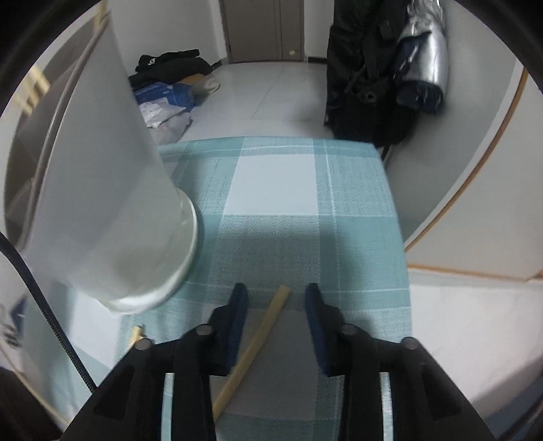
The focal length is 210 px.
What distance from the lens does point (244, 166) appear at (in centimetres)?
19.0

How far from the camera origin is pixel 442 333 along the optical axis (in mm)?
449

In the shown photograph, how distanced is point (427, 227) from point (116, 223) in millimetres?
392

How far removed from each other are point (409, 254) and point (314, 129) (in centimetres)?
76.9

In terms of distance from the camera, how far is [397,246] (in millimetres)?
139

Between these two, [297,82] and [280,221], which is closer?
[280,221]

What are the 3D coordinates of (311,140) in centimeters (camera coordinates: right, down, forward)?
(3.6, -10.1, 20.6)

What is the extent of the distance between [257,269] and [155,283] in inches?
2.65

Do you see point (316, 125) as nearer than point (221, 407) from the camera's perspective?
No

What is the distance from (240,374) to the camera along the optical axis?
0.101 m

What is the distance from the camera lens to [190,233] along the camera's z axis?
0.136 metres

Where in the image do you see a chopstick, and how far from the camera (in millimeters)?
[251, 349], 110 millimeters

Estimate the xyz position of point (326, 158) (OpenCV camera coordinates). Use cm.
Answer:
(4.8, -7.4, 18.9)

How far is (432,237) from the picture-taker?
0.310 metres

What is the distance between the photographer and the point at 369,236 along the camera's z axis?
0.473 ft

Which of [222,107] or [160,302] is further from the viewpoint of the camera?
[222,107]

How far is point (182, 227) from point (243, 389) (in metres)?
0.109

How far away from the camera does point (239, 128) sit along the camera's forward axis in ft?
3.102
